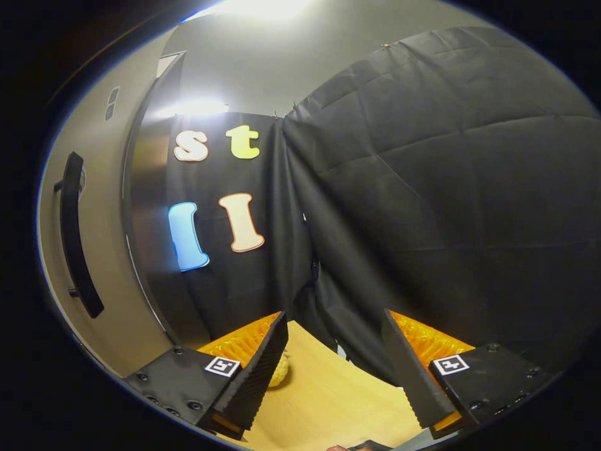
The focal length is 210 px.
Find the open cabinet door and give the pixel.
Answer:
(107, 326)

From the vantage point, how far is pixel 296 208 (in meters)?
1.118

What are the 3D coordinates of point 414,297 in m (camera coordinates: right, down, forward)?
(0.405, 0.301, 0.600)

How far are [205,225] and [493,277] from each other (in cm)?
111.0

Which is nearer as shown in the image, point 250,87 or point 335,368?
point 335,368

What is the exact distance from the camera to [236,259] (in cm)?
90.7

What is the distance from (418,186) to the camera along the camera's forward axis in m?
0.537

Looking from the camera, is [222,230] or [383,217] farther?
[222,230]

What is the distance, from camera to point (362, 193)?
730mm

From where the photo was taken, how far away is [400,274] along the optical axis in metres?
0.643

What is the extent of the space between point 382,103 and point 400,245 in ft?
2.043

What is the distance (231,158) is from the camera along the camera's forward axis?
3.370 feet

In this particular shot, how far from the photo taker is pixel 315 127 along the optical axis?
0.944 metres

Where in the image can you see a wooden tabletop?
(320,400)

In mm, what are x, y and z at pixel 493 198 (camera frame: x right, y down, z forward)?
(502, -89, 338)

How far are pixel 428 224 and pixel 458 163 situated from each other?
23.8 centimetres

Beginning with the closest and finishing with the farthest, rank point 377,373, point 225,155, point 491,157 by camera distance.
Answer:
point 491,157, point 377,373, point 225,155

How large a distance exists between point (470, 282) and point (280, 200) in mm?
995

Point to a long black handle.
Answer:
[73, 238]

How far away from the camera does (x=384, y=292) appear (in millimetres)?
710
